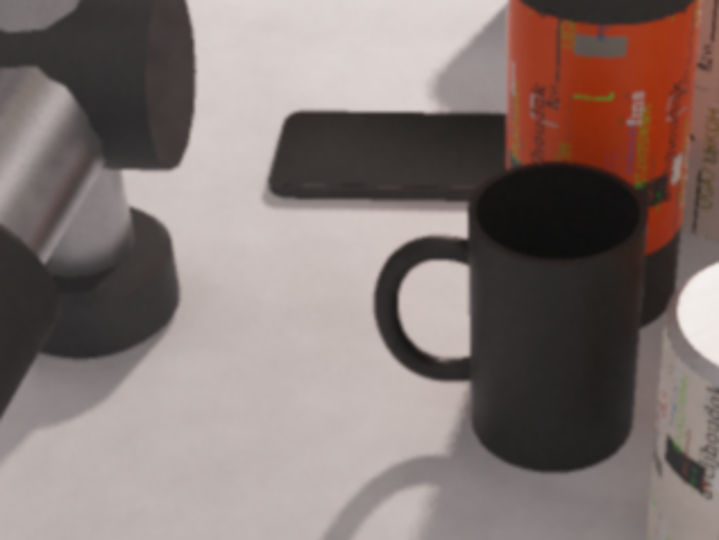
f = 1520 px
Q1. please estimate depth for the phone seen at (386, 155)
Options: 47.1 cm | 121.2 cm | 75.5 cm
A1. 75.5 cm

Q2. I'd like to know the distance between the mug seen at (538, 311) and the surface at (402, 198).
Options: 20.9 cm | 44.9 cm
A2. 20.9 cm

Q3. distance from the surface at (162, 146) to the surface at (32, 237)?
Options: 2.6 cm | 1.4 cm | 0.7 cm | 5.1 cm
A3. 5.1 cm

Q4. Guess how far the mug seen at (538, 311) is from the lens.
Options: 117.8 cm | 53.7 cm
A4. 53.7 cm

Q5. The surface at (643, 391) and the surface at (32, 237): which is further from the camera?
Options: the surface at (643, 391) | the surface at (32, 237)
A5. the surface at (643, 391)

Q6. is the surface at (402, 198) further away than 34 cm from cam
Options: No | Yes
A6. Yes

